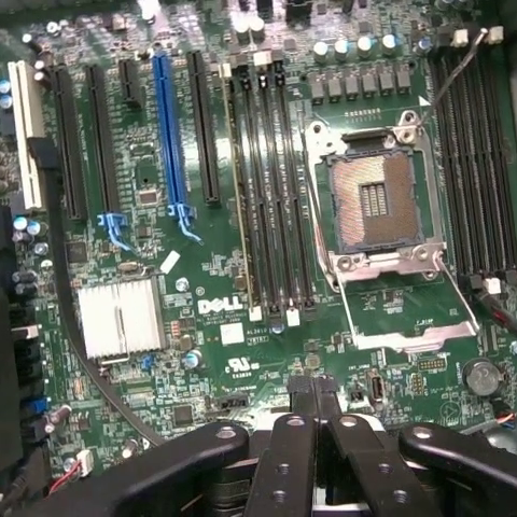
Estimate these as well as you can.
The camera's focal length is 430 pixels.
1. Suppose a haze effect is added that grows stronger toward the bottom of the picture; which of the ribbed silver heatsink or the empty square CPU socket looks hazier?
The ribbed silver heatsink.
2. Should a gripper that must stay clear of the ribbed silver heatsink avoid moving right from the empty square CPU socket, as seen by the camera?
No.
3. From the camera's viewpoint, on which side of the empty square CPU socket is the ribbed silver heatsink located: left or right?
Left.
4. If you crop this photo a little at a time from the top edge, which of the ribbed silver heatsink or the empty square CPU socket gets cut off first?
The empty square CPU socket.
